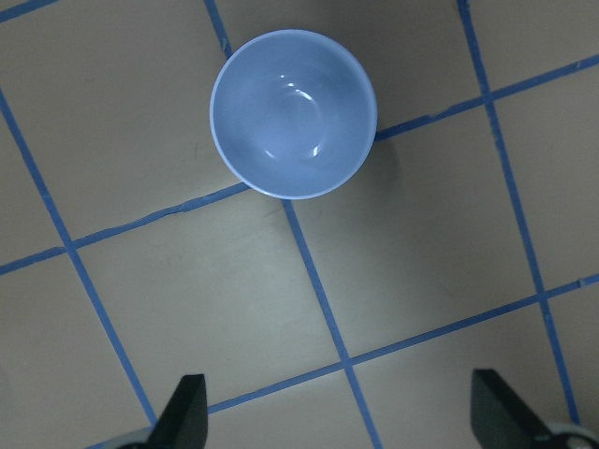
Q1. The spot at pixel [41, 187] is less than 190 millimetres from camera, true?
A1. No

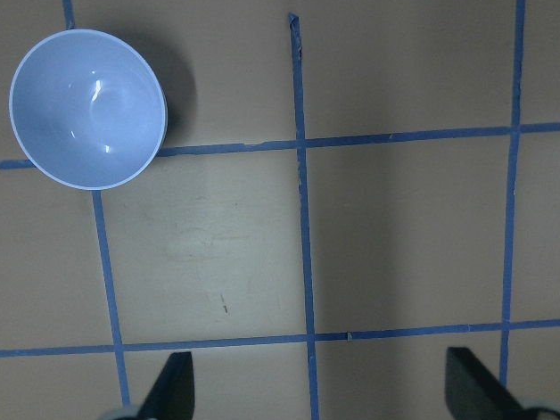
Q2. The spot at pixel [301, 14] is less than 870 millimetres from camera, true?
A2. Yes

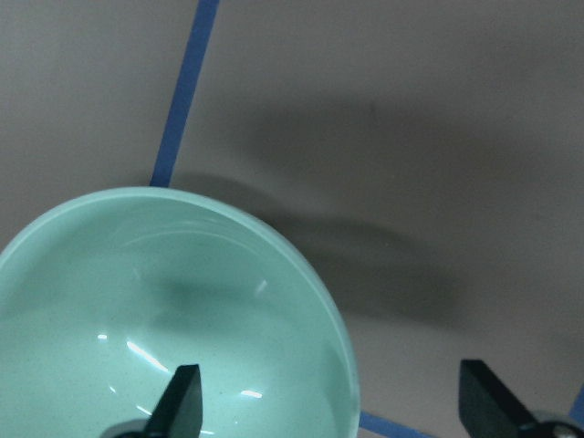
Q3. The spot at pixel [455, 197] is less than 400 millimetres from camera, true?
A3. Yes

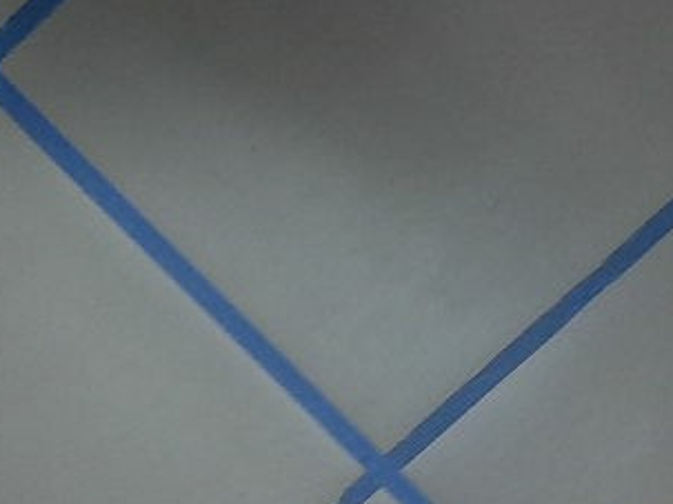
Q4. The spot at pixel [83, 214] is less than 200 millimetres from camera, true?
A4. No

